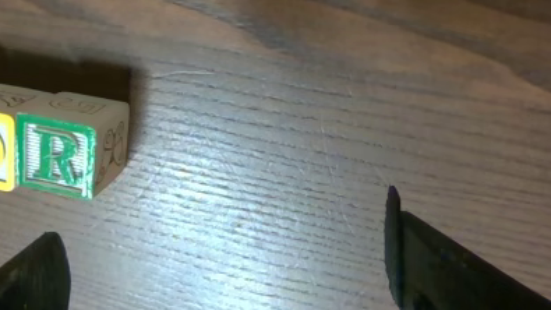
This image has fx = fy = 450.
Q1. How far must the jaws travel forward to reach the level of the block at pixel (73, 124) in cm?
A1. 6.1 centimetres

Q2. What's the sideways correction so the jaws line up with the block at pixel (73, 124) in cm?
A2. 4.7 centimetres left

